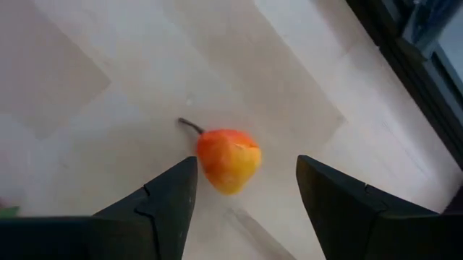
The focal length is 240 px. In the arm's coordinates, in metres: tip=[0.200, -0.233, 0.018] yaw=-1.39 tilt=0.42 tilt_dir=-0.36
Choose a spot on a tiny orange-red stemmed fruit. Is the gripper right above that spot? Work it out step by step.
Tiny orange-red stemmed fruit: at (228, 161)
Where the gripper would land: (249, 167)
Offset right in the image ≈ -0.011 m
Offset up in the image ≈ 0.003 m
Image right, in the arm's axes = (cos(yaw), sin(yaw)) = (cos(-1.39), sin(-1.39)) = (0.180, -0.984)
Image up, in the arm's axes = (-sin(yaw), cos(yaw)) = (0.984, 0.180)
Move = offset right · image right + offset up · image up = -0.011 · (0.180, -0.984) + 0.003 · (0.984, 0.180) = (0.001, 0.011) m
Goal = tip + move = (0.200, -0.233) + (0.001, 0.011) = (0.201, -0.222) m
Distance to move = √(0.001² + 0.011²) = 0.011 m
Lined up (within 0.02 m)? 0.011 < 0.02, so yes
